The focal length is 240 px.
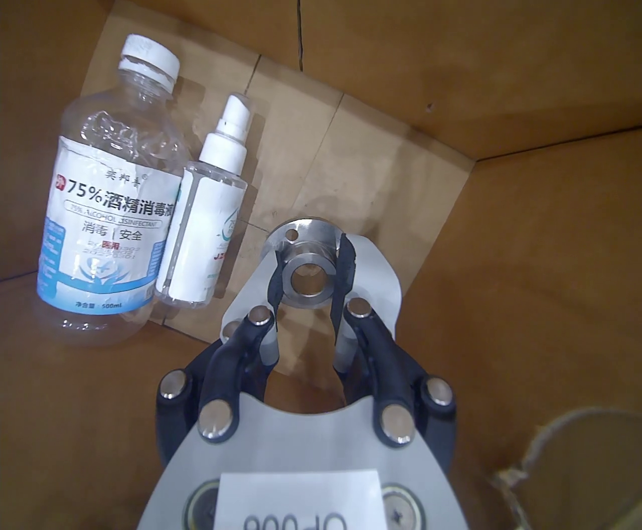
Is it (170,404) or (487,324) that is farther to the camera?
(487,324)

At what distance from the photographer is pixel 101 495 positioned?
0.299 ft

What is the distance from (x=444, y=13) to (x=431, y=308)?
143 mm

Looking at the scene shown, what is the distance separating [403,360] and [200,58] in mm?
209

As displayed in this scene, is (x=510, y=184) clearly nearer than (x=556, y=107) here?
No

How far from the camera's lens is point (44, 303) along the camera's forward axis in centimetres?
12.8

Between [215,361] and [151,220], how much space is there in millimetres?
108

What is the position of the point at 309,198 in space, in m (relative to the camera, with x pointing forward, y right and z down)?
(0.172, -0.001, -0.043)

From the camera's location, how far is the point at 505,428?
8.0cm

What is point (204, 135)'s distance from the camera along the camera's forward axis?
0.164 metres

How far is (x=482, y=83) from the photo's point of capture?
0.094 m

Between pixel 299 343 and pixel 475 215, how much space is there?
157 mm

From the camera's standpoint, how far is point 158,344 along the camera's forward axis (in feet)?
0.591

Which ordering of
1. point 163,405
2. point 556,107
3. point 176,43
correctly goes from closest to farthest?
point 163,405, point 556,107, point 176,43

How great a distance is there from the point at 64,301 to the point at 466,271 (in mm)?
225

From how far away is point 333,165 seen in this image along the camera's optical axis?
16.6 cm

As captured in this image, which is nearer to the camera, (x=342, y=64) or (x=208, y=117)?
(x=342, y=64)

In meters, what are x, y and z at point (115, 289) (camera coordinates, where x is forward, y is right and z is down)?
(0.137, -0.114, 0.018)

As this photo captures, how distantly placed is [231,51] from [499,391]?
0.773 ft

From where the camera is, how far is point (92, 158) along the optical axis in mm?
112

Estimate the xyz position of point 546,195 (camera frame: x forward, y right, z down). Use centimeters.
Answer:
(10.2, 10.9, -2.9)

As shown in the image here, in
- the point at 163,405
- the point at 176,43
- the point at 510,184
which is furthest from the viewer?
the point at 176,43

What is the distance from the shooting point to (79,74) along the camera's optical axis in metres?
0.151
